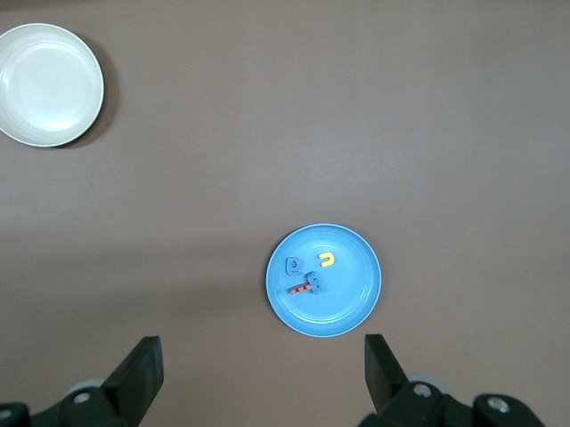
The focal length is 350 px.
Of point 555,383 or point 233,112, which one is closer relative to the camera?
point 233,112

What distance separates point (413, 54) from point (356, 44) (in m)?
0.102

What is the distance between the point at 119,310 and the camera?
1.982 feet

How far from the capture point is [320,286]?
0.608 metres

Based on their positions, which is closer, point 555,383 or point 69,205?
point 69,205

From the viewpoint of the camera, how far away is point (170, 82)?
23.20 inches

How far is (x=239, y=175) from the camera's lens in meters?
0.600

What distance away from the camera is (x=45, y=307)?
1.968ft

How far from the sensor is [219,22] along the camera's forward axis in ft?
1.928

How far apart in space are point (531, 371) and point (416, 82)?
0.570 metres

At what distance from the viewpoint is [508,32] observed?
603 mm

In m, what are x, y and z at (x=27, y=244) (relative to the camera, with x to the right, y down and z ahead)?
(-0.452, 0.051, 0.594)

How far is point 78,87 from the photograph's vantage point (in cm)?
58.1

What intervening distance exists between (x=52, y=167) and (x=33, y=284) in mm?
207

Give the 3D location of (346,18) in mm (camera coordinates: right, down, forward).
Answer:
(103, -342, 594)

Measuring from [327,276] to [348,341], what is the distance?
12.7cm

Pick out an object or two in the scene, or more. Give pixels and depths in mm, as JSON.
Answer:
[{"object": "cream-beige plate", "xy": [50, 125], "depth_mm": 583}, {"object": "sky blue plate", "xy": [344, 306], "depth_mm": 609}]
